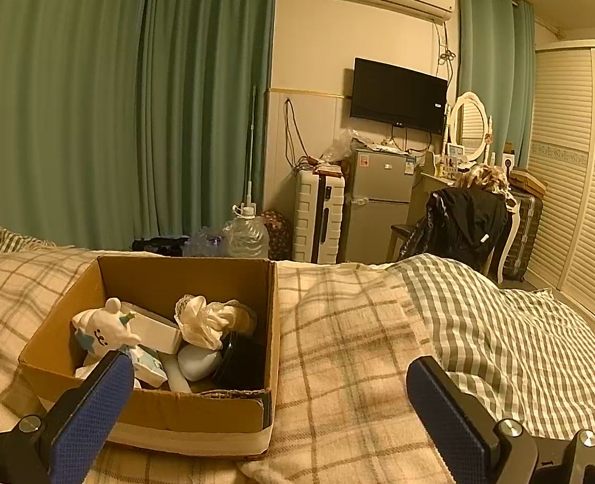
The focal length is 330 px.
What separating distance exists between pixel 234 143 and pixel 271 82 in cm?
51.4

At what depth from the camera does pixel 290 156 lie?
2.27 metres

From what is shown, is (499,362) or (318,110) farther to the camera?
(318,110)

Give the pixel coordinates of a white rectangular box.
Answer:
[155, 331]

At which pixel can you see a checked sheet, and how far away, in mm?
(511, 329), 367 mm

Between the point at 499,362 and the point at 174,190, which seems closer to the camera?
the point at 499,362

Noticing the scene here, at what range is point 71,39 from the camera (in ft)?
3.39

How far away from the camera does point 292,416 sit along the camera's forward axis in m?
0.29

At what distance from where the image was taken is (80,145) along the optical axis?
52.70 inches

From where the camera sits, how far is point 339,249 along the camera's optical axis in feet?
6.98

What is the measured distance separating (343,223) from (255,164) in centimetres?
76.3

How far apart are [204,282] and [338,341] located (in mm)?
168

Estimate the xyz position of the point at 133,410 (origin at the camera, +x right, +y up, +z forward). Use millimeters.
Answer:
(-121, -125, 199)

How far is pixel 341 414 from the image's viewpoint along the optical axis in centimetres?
27.8

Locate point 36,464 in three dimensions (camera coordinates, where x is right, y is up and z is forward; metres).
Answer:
(-0.057, -0.049, 0.042)

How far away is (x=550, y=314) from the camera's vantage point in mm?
461

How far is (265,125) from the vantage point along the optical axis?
2.19m

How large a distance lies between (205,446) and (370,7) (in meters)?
2.64

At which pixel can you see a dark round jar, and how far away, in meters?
[242,356], 0.325 meters

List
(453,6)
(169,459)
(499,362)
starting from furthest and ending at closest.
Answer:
(453,6) → (499,362) → (169,459)
